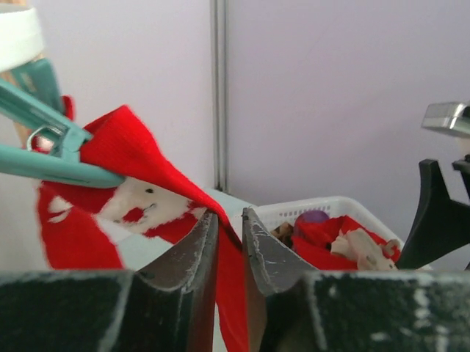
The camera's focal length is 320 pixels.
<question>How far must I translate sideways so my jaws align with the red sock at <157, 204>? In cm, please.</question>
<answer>Something like 3.6 centimetres to the left.</answer>
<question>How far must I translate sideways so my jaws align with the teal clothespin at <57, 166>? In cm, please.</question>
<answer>Something like 7.1 centimetres to the left.</answer>
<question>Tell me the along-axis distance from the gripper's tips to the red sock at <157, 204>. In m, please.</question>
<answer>About 0.008 metres, forward only.</answer>
